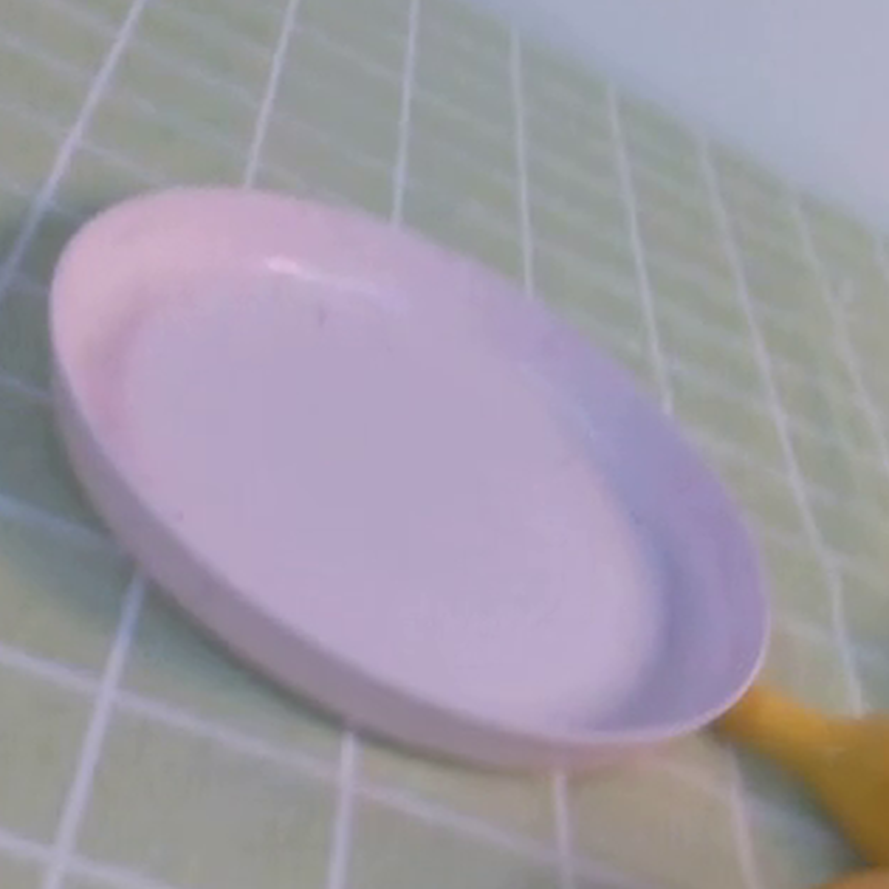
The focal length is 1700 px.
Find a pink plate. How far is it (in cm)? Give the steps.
Location: (373, 467)
Edges: (61, 262), (723, 704)
Size in the image = √((723 - 61)² + (704 - 262)²) = 796 px
Actual size ≈ 18.0 cm
Depth = focal length · actual size / size in the image = 1700 · 18.0 / 796 = 38.4 cm
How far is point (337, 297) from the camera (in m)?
0.468
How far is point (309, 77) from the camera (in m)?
0.596
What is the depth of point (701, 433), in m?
0.535
